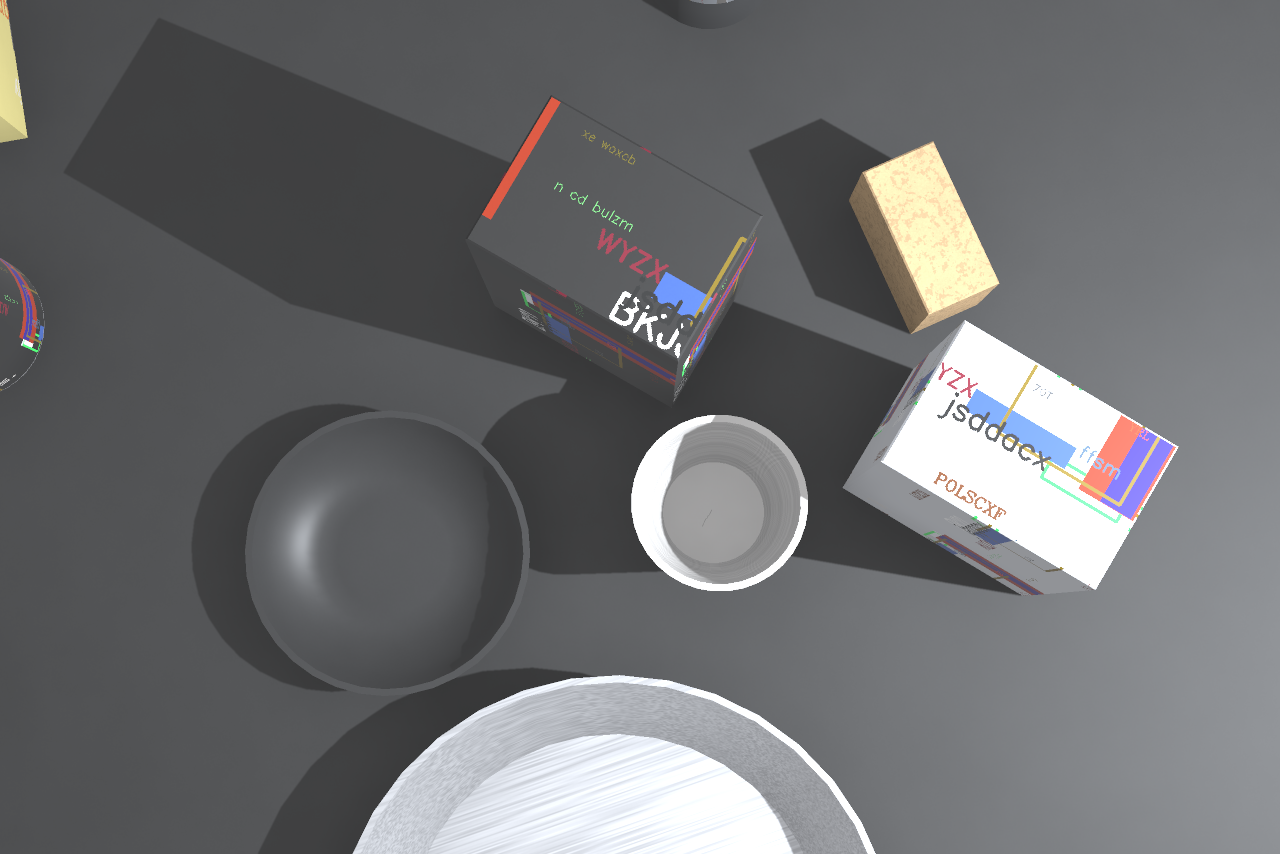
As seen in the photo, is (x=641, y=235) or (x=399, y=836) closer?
(x=641, y=235)

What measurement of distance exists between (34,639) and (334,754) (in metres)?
0.145

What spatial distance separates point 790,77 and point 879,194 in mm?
98

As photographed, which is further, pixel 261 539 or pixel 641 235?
pixel 261 539

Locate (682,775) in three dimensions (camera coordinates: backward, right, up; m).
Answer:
(-0.950, 0.019, -0.155)

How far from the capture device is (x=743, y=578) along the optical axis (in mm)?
889

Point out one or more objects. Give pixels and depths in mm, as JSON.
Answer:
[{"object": "box", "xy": [612, 250], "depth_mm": 805}]

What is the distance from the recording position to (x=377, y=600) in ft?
3.140

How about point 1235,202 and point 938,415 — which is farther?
point 1235,202

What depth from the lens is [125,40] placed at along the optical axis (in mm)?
985

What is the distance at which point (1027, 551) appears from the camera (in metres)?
0.815

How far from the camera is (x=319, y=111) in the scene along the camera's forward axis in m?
0.982

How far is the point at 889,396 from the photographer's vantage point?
97.0 cm

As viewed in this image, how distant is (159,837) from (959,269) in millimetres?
433

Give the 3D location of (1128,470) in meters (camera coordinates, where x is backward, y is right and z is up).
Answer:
(-0.811, 0.186, -0.017)

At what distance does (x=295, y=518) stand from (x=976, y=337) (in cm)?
32.4

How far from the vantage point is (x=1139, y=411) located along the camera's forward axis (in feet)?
3.179

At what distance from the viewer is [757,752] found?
92.8 centimetres
